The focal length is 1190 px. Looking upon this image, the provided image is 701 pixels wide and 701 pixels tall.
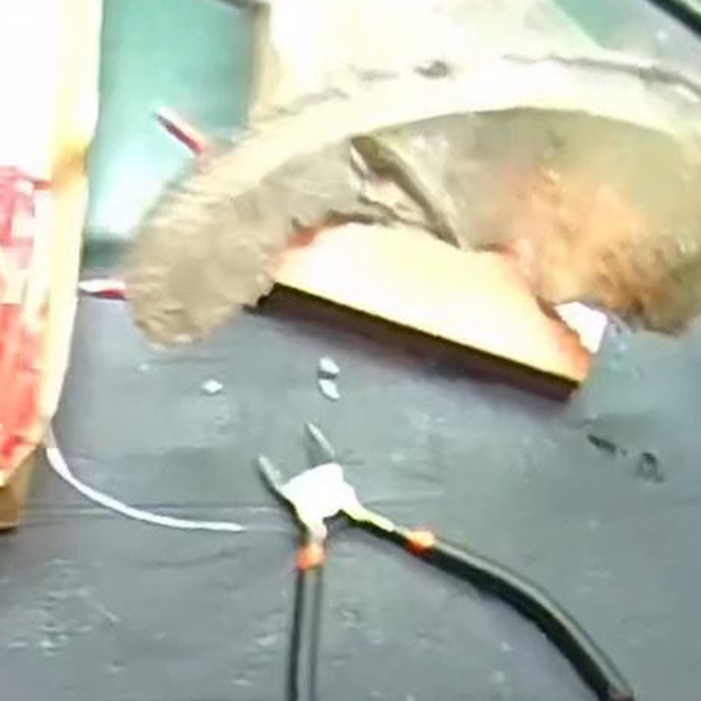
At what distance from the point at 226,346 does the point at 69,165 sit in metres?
0.097

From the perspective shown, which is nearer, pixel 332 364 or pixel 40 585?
pixel 40 585

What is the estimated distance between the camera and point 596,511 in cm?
48.3

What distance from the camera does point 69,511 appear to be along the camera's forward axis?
465 millimetres

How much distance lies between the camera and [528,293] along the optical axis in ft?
1.679

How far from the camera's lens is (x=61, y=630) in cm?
44.4

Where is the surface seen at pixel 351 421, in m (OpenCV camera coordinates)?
(0.000, 0.029, 0.495)

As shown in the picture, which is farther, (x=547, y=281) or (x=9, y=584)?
(x=547, y=281)

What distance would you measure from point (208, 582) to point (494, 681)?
0.390 ft

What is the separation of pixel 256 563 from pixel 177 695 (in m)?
0.061

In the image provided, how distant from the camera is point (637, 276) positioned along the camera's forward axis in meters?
0.472

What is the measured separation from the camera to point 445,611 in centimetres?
46.5

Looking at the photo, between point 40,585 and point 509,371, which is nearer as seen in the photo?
point 40,585

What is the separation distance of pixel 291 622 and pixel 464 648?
6.9 cm

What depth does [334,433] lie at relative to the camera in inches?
19.33

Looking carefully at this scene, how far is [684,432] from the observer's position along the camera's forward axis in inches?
19.92

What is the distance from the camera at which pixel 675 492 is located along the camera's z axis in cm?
49.0

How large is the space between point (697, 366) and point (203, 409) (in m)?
0.207

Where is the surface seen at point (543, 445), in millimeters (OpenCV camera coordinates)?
(79, 40, 497)

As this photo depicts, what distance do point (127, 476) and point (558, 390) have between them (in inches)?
7.17

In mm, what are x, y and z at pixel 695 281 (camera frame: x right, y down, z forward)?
(125, -24, 452)
